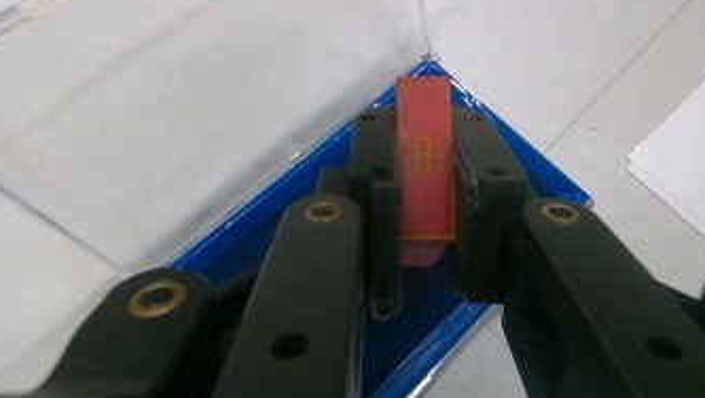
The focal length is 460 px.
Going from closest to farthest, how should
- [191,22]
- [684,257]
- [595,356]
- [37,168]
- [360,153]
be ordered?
[595,356] < [360,153] < [684,257] < [37,168] < [191,22]

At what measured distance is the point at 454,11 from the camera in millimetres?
210

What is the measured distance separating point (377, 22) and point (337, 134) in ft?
0.235

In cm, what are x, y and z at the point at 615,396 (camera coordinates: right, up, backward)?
(3.0, -2.2, -5.0)

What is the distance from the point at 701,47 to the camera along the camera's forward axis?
19.9 cm

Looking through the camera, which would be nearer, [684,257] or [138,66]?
[684,257]

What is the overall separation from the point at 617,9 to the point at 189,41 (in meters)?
0.199

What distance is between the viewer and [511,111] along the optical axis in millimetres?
191

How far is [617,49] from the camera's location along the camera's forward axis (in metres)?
0.200

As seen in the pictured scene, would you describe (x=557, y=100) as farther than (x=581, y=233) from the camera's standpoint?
Yes

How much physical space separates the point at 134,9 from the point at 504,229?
20.2 cm

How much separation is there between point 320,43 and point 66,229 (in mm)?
125

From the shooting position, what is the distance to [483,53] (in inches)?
7.92

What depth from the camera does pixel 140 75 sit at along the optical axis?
0.658 ft

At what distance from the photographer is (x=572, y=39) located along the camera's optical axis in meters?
0.203

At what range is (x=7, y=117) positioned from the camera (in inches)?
7.66

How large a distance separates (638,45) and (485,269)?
0.176 meters

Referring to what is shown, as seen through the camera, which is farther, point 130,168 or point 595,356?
point 130,168

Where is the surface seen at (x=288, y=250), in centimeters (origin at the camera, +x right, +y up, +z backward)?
(-0.9, -0.8, -7.1)

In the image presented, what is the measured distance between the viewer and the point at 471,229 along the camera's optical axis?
8.5 cm

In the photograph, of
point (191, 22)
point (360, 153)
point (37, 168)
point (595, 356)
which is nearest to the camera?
point (595, 356)

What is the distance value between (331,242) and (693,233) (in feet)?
0.550

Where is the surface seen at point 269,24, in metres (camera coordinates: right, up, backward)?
(-0.037, 0.079, -0.209)
